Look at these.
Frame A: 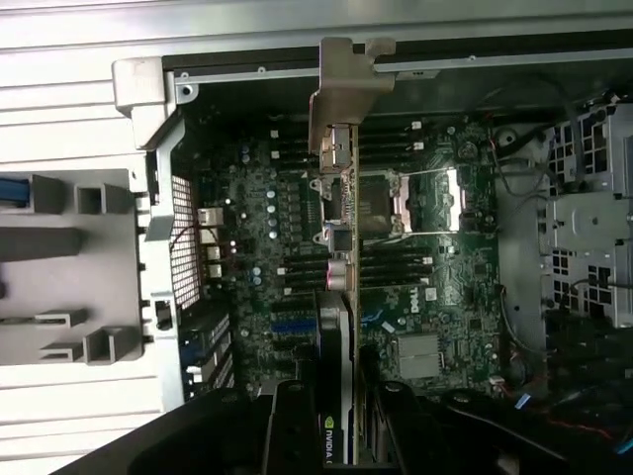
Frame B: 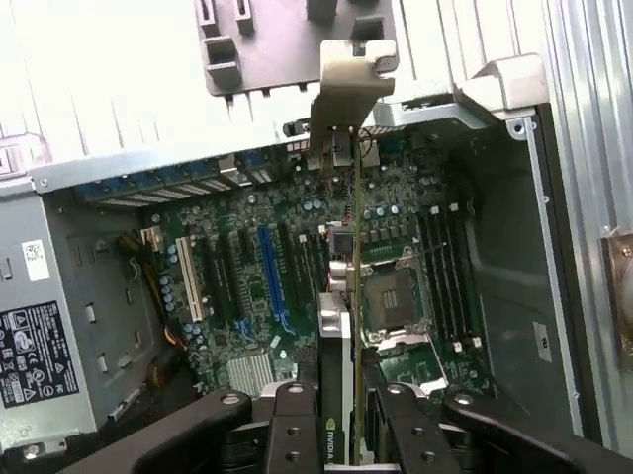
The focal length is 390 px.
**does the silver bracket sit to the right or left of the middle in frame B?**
right

